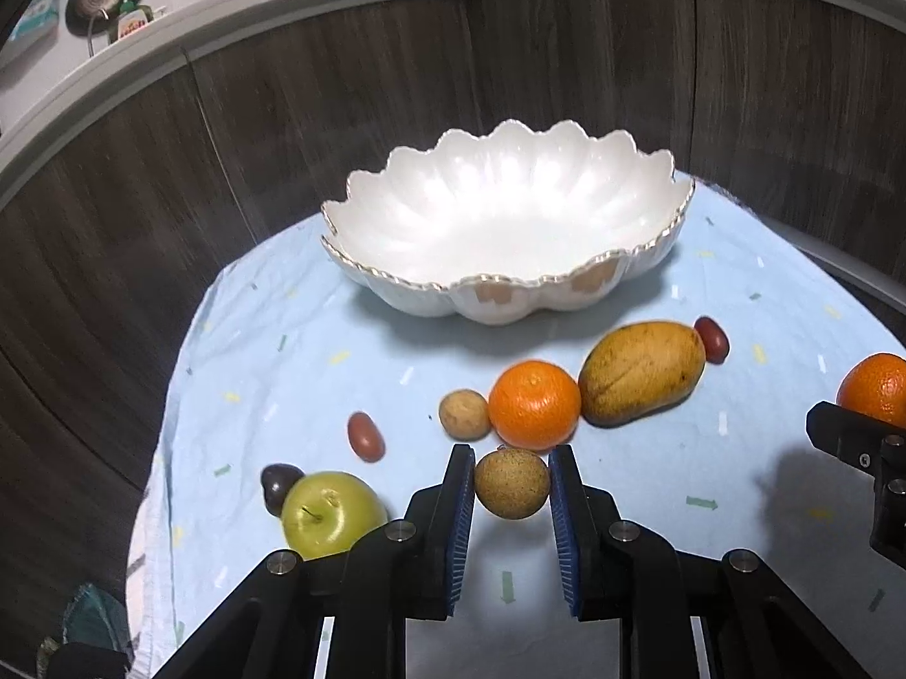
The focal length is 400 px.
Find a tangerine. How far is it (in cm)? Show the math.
Position in the image: (535, 401)
Endpoints: (490, 394), (578, 416)
Apparent size = √((578 - 490)² + (416 - 394)²) = 91 px
Physical size ≈ 4.4 cm
Distance from the camera = focal length × physical size / apparent size = 400 × 4.4 / 91 = 19.3 cm
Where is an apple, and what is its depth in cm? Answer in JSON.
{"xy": [330, 507], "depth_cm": 14.3}
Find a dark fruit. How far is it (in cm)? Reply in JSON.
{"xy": [276, 477], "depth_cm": 17.3}
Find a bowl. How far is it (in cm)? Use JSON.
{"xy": [499, 226], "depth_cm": 35.0}
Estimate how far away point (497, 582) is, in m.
0.15
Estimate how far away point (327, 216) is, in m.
0.27
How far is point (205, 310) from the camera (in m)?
0.32
